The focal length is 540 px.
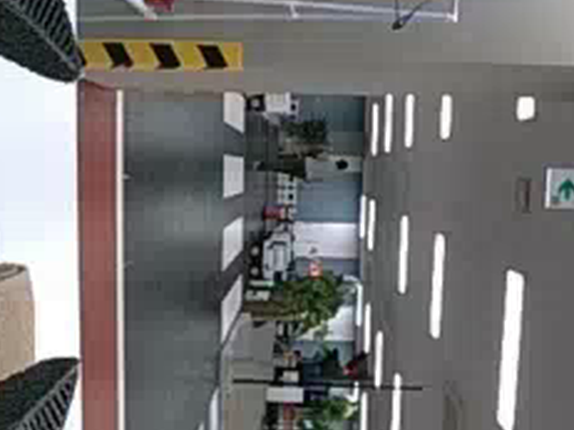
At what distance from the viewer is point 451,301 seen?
6011 millimetres

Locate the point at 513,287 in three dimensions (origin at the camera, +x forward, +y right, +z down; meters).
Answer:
(4.112, 1.745, 0.556)

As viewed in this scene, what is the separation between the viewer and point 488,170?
4928 millimetres

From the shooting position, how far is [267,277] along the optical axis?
9.893m

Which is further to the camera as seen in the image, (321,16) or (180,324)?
(180,324)

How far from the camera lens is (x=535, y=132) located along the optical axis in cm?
385.9

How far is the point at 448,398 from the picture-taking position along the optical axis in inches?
227.16

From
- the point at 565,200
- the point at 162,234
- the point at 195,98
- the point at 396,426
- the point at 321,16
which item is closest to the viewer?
the point at 321,16

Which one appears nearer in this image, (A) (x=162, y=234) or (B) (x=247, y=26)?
(B) (x=247, y=26)

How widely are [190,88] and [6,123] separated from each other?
7.502 feet

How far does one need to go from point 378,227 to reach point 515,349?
6477 millimetres

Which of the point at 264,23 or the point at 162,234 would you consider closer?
the point at 264,23

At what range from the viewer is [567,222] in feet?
10.946

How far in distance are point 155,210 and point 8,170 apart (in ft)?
11.544

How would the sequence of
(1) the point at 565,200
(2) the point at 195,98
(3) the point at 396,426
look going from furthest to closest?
(3) the point at 396,426 > (2) the point at 195,98 > (1) the point at 565,200

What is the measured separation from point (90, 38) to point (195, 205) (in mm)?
3202

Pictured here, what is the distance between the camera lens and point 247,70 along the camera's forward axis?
2204mm

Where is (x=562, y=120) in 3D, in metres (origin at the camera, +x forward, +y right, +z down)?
(3.452, 1.789, -0.613)

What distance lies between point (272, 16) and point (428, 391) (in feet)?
20.016

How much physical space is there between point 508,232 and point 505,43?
263.8 cm

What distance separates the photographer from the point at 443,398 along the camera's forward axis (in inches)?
240.32

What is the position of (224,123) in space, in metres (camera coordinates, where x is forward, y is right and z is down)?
(6.753, -0.771, -1.149)

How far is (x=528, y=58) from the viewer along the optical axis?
2036mm
